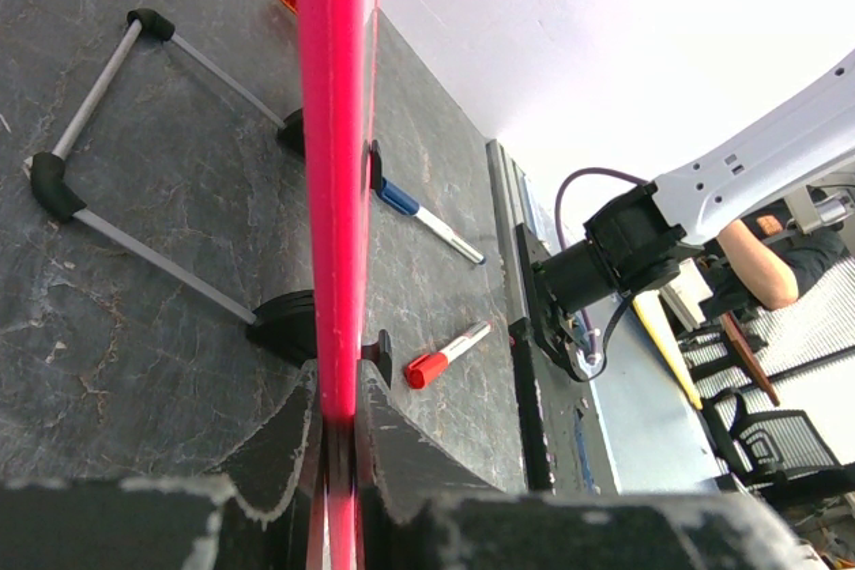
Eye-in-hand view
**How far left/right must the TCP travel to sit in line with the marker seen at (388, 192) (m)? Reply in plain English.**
From here, 0.032 m to the right.

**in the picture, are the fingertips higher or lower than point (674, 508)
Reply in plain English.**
In the picture, the fingertips appear higher than point (674, 508).

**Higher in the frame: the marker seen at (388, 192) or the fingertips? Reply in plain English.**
In the frame, the marker seen at (388, 192) appears higher than the fingertips.

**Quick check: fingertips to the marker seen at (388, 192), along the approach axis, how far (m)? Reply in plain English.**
Close to 0.254 m.

